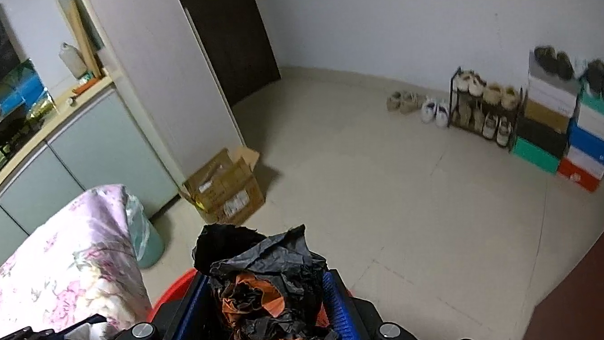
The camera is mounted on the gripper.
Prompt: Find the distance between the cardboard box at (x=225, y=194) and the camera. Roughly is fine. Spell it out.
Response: One hundred ten centimetres

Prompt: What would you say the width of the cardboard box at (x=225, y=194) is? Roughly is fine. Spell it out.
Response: Thirty-one centimetres

